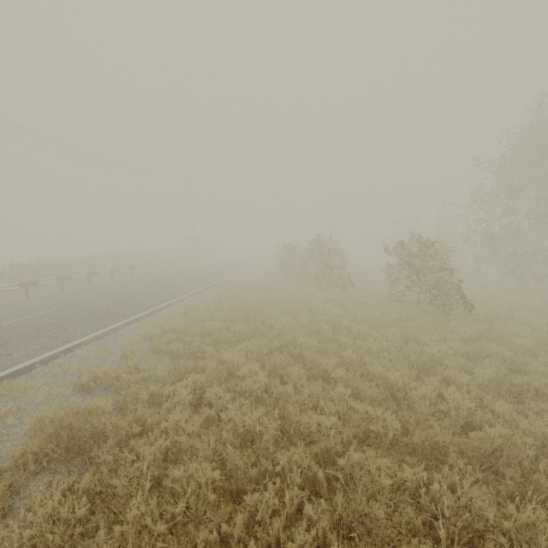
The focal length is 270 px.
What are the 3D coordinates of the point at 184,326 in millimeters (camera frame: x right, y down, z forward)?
(-2852, 1679, 8734)

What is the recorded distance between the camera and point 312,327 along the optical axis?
31.5 feet

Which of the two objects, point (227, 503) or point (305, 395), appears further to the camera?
point (305, 395)

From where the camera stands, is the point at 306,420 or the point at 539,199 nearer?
the point at 306,420

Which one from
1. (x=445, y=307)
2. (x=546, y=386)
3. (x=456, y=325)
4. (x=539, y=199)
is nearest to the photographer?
(x=546, y=386)

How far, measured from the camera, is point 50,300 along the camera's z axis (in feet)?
43.9

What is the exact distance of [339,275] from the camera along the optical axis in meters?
17.0

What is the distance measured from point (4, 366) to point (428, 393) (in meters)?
9.87

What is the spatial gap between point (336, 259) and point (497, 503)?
14.6 meters

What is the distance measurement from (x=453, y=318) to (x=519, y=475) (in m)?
8.34

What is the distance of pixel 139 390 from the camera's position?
18.3ft

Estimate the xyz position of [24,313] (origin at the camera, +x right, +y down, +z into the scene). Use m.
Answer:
(-9.93, 1.58, 10.91)

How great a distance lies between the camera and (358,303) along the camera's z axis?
1289cm

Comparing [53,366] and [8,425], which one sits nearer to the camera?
[8,425]

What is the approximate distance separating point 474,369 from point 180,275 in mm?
19774

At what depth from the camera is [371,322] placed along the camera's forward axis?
10391mm

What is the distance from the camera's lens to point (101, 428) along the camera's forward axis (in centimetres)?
463

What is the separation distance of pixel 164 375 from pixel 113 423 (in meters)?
1.98

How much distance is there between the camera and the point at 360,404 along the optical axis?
5.14m

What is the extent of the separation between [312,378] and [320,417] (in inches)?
62.1

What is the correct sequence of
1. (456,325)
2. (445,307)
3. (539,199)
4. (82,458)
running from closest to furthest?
1. (82,458)
2. (456,325)
3. (445,307)
4. (539,199)

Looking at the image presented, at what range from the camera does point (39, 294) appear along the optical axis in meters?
15.6

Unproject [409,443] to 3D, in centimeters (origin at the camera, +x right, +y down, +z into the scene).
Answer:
(214, 267, 433)
